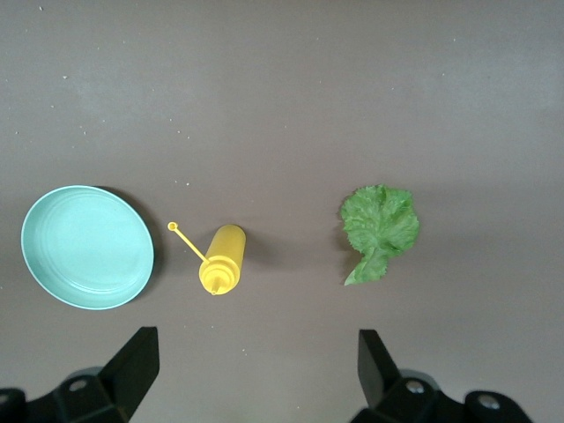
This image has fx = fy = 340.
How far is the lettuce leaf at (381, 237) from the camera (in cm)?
54.4
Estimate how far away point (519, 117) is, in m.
0.488
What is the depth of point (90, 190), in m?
0.500
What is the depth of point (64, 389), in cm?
10.2
